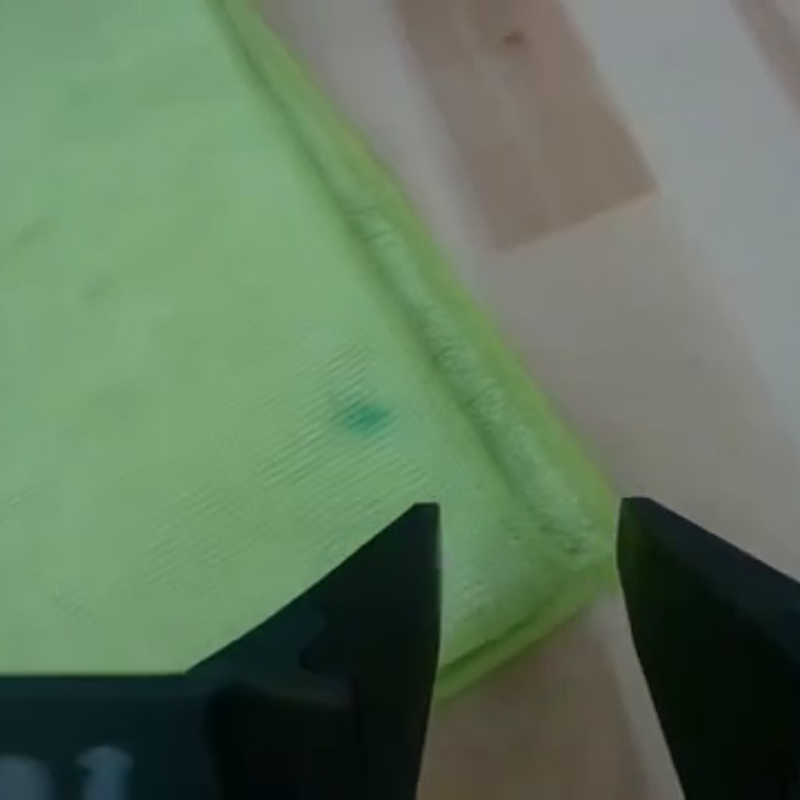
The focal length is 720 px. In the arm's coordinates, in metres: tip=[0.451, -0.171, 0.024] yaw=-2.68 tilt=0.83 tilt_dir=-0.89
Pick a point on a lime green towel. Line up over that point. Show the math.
Lime green towel: pixel (170, 365)
Spot straight below the gripper: (545, 563)
Gap right in the picture ≈ -0.086 m
Gap up in the picture ≈ 0.053 m
Picture right, in the arm's axes = (cos(yaw), sin(yaw)) = (cos(-2.68), sin(-2.68)) = (-0.895, -0.445)
Picture up, in the arm's axes = (-sin(yaw), cos(yaw)) = (0.445, -0.895)
Move = gap right × picture right + gap up × picture up = -0.086 × (-0.895, -0.445) + 0.053 × (0.445, -0.895) = (0.101, -0.009) m
New position = tip + move = (0.451, -0.171) + (0.101, -0.009) = (0.552, -0.180) m
Length of the move = √(0.101² + (-0.009)²) = 0.101 m
Lined up to begin with (within 0.02 m)? 0.101 ≥ 0.02, so no
